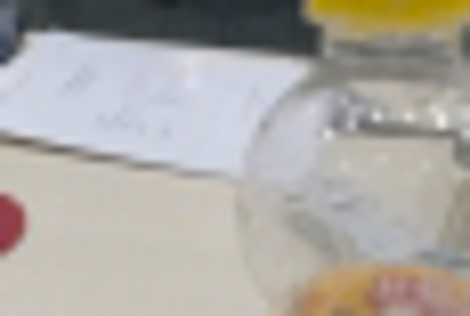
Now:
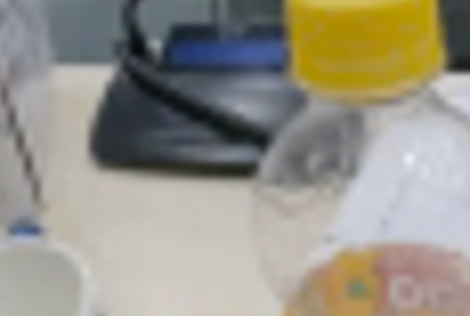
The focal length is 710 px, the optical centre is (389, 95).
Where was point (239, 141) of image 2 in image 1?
out of view
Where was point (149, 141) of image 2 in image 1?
out of view
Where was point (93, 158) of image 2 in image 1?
out of view
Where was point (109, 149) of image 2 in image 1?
out of view
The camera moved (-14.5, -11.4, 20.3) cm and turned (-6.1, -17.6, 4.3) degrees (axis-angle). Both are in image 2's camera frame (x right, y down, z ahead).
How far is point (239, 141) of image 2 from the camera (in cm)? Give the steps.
Same point in image 1: out of view, so can't triangulate
Estimated depth ≈ 47.4 cm
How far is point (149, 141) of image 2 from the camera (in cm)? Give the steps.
Same point in image 1: out of view, so can't triangulate
Estimated depth ≈ 48.4 cm
